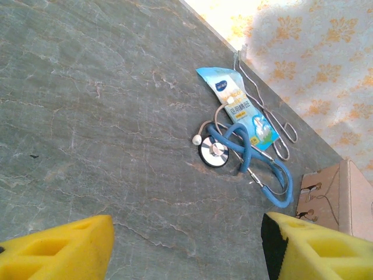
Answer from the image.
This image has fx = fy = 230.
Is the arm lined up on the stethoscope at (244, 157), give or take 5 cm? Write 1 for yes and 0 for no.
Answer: 0
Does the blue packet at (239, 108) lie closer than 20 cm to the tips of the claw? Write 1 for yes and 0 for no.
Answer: 0
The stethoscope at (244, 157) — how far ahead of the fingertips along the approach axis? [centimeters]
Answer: 20.2 cm
